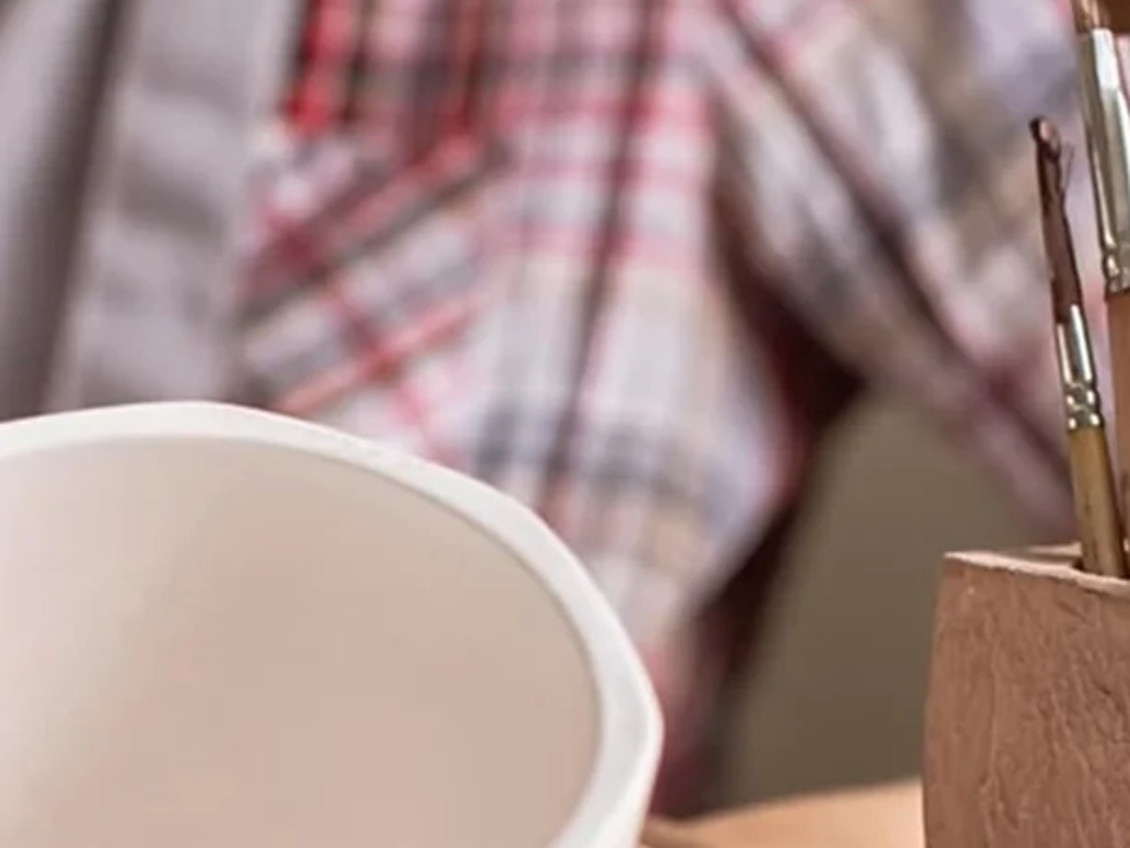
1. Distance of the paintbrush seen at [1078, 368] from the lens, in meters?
The paintbrush seen at [1078, 368] appears at a camera distance of 0.520 m.
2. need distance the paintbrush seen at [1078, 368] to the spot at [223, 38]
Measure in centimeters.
The distance from the paintbrush seen at [1078, 368] to the spot at [223, 38] is 31.9 cm.
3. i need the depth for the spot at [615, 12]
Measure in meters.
Measured from the camera, the spot at [615, 12] is 0.824 m away.
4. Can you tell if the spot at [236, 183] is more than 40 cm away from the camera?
yes
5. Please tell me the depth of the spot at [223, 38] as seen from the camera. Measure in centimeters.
The spot at [223, 38] appears at a camera distance of 81.5 cm.
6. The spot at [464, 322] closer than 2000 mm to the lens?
yes
